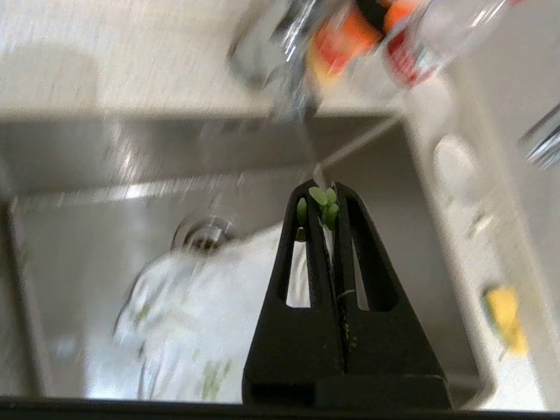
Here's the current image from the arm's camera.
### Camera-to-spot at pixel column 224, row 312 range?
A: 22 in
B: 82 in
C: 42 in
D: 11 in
A

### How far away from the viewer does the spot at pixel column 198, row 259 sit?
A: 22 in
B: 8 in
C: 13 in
A

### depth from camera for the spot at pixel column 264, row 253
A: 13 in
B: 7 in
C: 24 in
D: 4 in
C

